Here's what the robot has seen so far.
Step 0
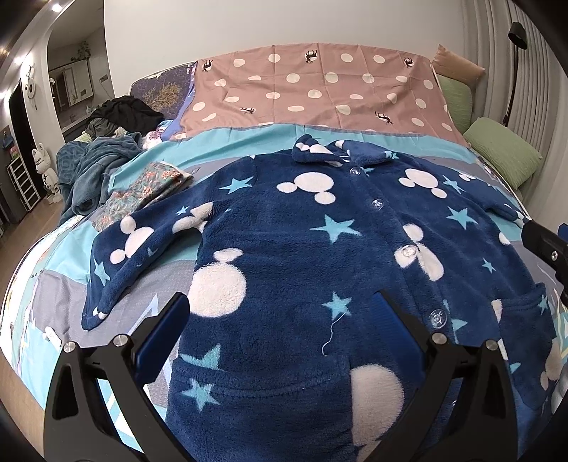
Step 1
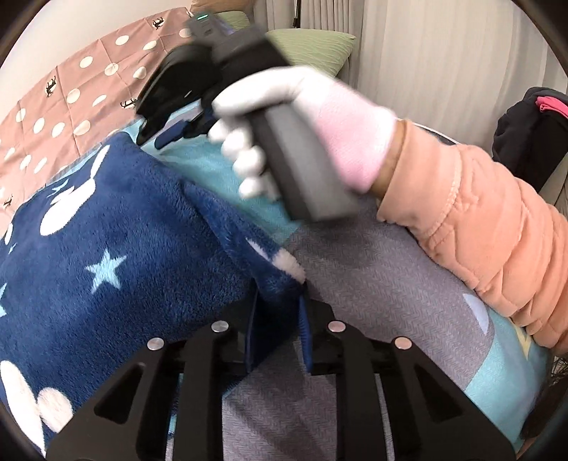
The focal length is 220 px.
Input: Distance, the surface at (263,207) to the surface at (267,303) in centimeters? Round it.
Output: Best guess: 8 centimetres.
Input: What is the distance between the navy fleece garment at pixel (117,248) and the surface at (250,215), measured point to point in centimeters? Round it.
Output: Best guess: 10 centimetres.
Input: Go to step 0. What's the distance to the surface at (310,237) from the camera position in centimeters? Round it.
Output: The surface at (310,237) sits about 23 centimetres away.
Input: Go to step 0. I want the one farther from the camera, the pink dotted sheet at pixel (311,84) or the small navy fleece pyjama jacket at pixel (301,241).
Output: The pink dotted sheet is the more distant one.
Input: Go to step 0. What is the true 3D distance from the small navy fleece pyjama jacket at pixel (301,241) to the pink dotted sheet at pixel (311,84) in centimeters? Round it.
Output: Around 102 centimetres.
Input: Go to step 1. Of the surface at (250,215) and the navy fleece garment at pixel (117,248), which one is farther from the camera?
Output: It's the surface at (250,215).
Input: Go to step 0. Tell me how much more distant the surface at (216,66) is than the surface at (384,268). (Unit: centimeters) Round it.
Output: Just about 76 centimetres.
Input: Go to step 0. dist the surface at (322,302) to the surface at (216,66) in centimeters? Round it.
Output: Approximately 133 centimetres.
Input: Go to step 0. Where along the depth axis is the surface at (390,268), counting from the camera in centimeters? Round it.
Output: Roughly 19 centimetres.
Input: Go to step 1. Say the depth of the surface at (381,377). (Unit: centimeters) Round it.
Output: Roughly 6 centimetres from the viewpoint.
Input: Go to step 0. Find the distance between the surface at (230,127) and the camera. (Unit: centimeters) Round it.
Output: Roughly 71 centimetres from the viewpoint.
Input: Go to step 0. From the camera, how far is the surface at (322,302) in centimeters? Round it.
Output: Around 17 centimetres.
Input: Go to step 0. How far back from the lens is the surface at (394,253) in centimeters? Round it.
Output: About 20 centimetres.
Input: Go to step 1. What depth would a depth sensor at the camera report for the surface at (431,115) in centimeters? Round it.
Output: It's roughly 73 centimetres from the lens.
